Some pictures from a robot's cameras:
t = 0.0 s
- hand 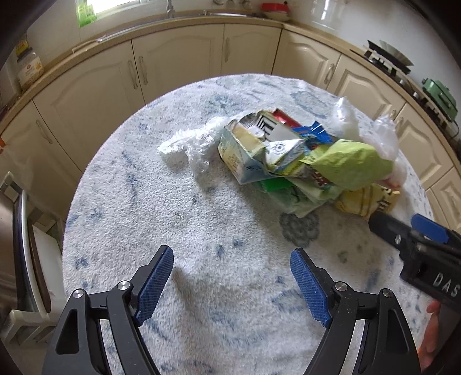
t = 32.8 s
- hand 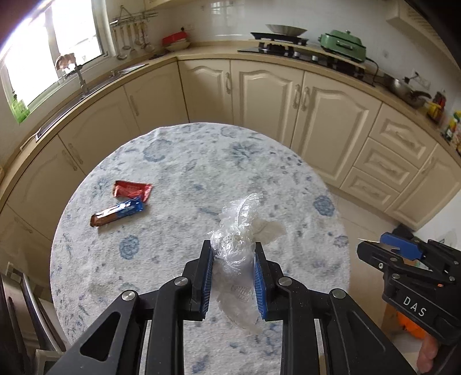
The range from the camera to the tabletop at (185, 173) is 34 cm.
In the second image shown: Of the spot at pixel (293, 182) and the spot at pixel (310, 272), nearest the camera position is the spot at pixel (310, 272).
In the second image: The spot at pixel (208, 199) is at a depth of 30 cm.
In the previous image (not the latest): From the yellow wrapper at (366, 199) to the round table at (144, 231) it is 20 cm.
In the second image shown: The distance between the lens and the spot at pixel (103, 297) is 20 cm.
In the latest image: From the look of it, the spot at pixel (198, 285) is 7 cm from the camera.
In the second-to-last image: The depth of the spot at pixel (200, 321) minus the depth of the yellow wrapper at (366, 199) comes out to -2 cm.
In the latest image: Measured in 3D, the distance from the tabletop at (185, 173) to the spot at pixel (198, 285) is 29 cm.
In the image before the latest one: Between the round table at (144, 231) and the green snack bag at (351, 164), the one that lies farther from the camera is the round table.
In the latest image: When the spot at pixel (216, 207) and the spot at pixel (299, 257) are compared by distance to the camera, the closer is the spot at pixel (299, 257).
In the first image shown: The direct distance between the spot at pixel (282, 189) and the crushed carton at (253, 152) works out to 4 cm.
